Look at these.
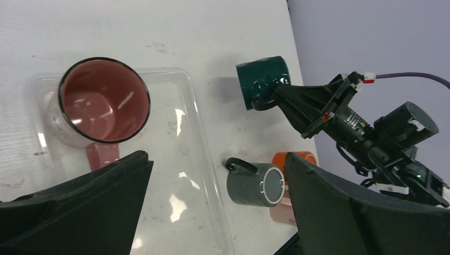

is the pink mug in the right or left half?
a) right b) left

b

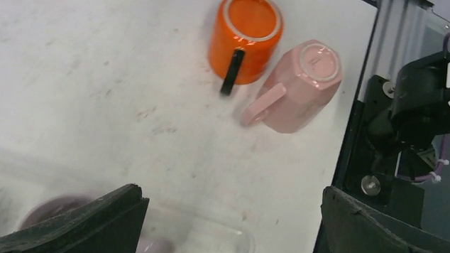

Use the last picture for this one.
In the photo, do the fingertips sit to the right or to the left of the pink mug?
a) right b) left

b

